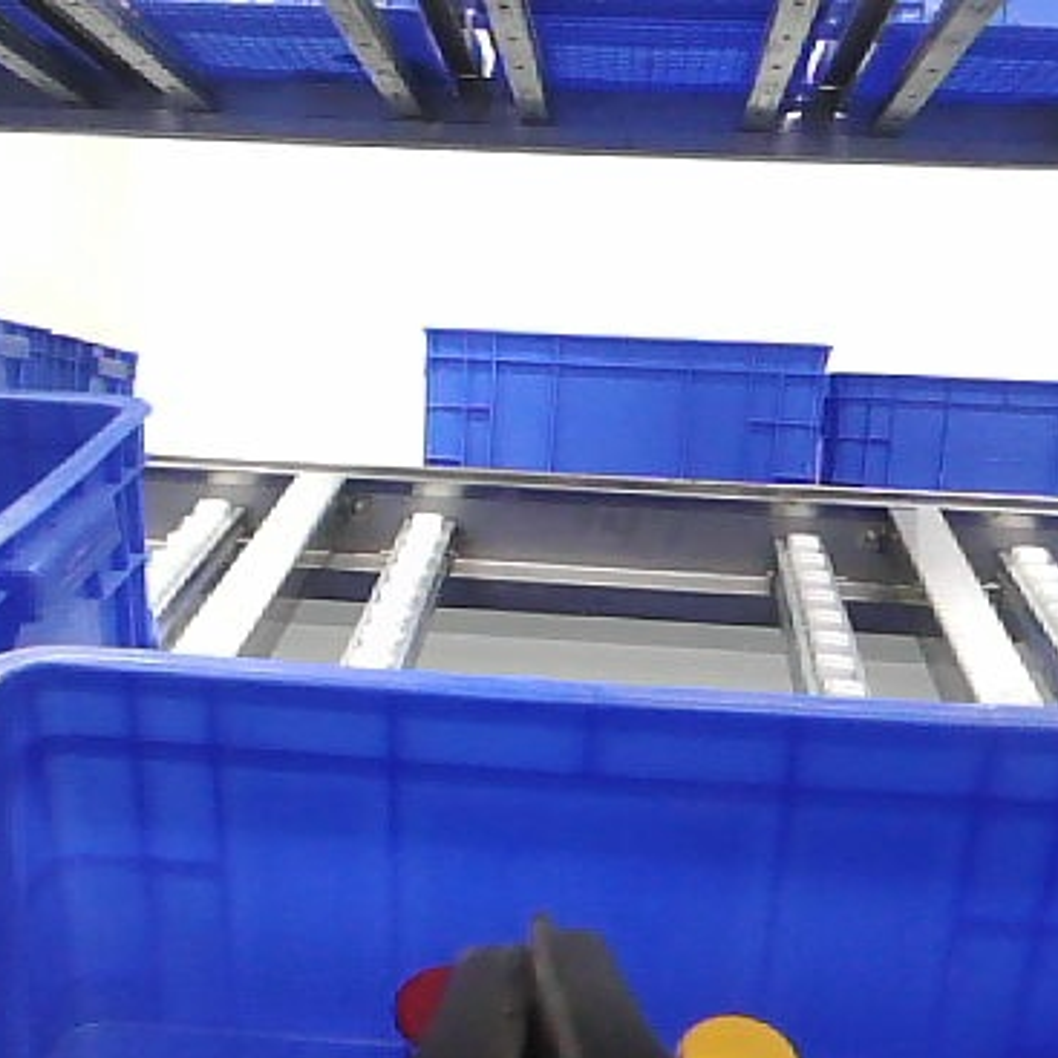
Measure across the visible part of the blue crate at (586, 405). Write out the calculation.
Actual span ≈ 38.2 cm
Edges: (428, 397), (819, 415)
Apparent span = √((819 - 428)² + (415 - 397)²) = 391 px
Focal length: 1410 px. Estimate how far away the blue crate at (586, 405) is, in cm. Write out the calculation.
Distance from the camera = focal length · actual span / apparent span = 1410 · 38.2 / 391 = 137.8 cm
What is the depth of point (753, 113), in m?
1.656
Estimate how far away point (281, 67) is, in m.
1.730
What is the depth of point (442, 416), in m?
1.399
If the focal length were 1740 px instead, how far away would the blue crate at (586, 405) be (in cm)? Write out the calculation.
Distance from the camera = focal length · actual span / apparent span = 1740 · 38.2 / 391 = 170.0 cm
